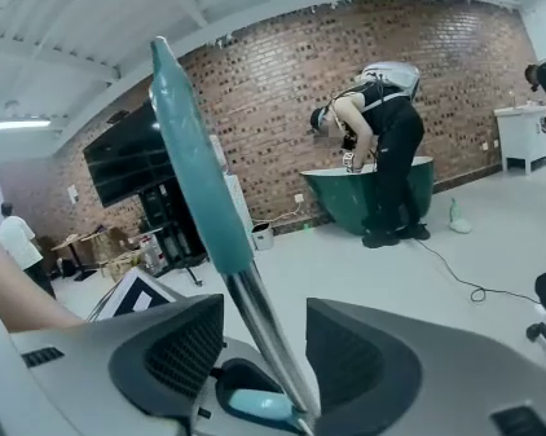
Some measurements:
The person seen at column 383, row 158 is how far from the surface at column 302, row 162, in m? 1.02
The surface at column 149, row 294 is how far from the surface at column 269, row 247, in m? 1.97
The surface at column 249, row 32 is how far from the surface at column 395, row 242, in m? 2.56
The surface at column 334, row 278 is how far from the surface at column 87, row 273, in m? 4.41
